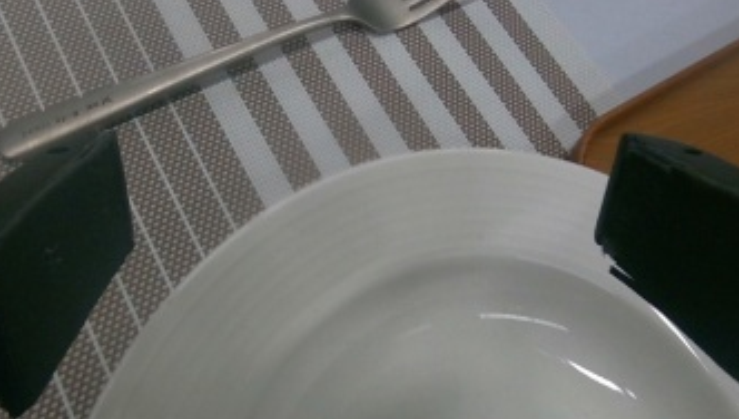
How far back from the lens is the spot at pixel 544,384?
approx. 153 millimeters
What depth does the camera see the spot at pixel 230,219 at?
approx. 155 millimeters
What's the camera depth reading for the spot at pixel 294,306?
approx. 123 millimeters
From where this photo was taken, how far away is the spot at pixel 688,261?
approx. 76 millimeters
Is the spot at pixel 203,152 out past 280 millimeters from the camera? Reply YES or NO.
NO
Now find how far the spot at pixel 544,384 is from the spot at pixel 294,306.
approx. 83 millimeters
